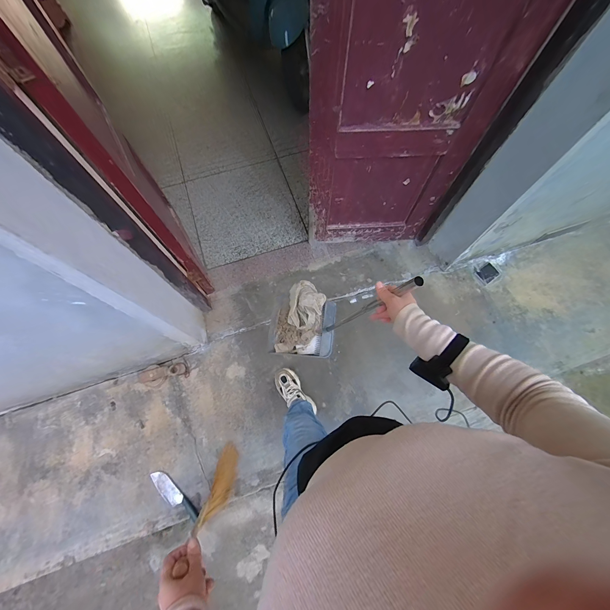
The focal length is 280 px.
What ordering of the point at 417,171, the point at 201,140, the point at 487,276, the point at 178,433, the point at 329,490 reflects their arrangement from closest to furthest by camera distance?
the point at 329,490 → the point at 417,171 → the point at 178,433 → the point at 487,276 → the point at 201,140

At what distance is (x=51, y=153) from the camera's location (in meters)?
0.537

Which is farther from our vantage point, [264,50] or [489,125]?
[264,50]

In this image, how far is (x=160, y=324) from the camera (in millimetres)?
955

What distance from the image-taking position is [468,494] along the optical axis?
203mm

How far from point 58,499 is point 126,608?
524 mm

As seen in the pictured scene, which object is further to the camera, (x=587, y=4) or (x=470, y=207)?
(x=470, y=207)

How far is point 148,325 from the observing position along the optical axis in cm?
94.0

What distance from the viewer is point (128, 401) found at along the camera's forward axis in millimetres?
1283

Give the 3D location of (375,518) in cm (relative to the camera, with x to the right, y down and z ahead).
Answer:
(5.4, 16.3, 20.9)

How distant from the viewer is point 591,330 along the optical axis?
1327 mm

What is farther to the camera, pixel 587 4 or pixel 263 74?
pixel 263 74

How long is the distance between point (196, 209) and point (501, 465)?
1719 millimetres

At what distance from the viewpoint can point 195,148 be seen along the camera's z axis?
174.6cm

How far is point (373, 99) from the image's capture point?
2.753ft

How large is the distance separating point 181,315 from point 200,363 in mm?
330

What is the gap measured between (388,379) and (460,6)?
1214mm

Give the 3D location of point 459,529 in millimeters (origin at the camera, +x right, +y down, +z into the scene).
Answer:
(103, 150, 184)

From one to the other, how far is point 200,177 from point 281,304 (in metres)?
1.106

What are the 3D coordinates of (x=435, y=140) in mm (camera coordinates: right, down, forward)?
(449, -569, 949)

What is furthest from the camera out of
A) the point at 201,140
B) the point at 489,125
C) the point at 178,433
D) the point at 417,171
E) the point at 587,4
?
the point at 201,140

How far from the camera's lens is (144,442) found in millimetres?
1229

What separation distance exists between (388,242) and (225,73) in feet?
5.798
